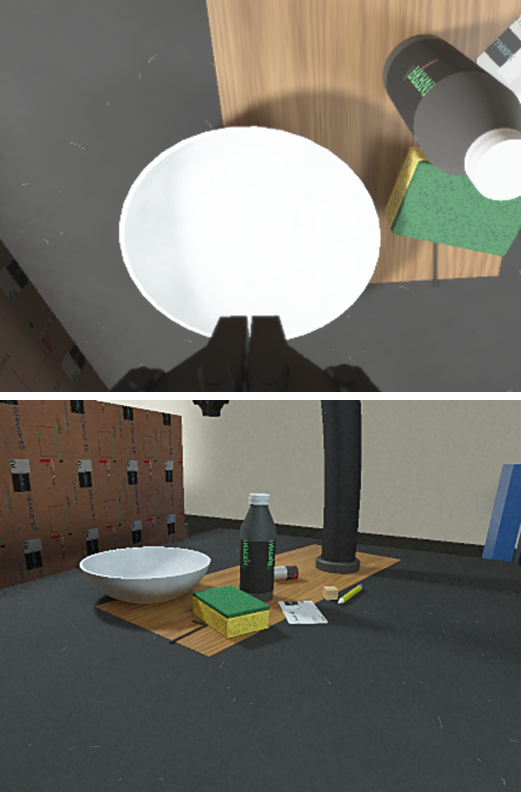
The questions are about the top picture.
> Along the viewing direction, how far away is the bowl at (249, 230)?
The estimated depth of the bowl at (249, 230) from the camera is 42.0 centimetres.
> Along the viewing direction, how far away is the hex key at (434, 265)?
The estimated depth of the hex key at (434, 265) from the camera is 43.4 centimetres.
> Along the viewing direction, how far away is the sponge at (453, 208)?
The estimated depth of the sponge at (453, 208) from the camera is 37.1 centimetres.
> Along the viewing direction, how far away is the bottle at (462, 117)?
The estimated depth of the bottle at (462, 117) from the camera is 23.7 centimetres.
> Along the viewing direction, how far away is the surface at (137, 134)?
The estimated depth of the surface at (137, 134) from the camera is 38.7 centimetres.
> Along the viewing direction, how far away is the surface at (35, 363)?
The estimated depth of the surface at (35, 363) from the camera is 64.2 centimetres.
